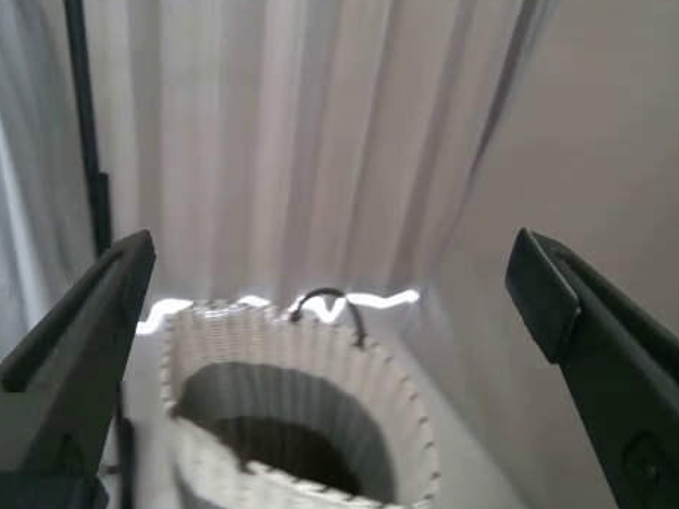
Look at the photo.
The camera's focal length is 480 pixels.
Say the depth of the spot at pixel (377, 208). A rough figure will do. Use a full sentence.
The spot at pixel (377, 208) has a depth from the camera of 162 cm.
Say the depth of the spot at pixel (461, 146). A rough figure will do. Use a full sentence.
The spot at pixel (461, 146) has a depth from the camera of 162 cm.
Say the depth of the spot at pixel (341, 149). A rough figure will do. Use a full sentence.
The spot at pixel (341, 149) has a depth from the camera of 144 cm.
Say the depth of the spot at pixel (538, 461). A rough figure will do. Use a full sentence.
The spot at pixel (538, 461) has a depth from the camera of 111 cm.
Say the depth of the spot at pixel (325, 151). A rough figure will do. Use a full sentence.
The spot at pixel (325, 151) has a depth from the camera of 142 cm.
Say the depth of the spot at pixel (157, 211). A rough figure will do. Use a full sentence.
The spot at pixel (157, 211) has a depth from the camera of 133 cm.
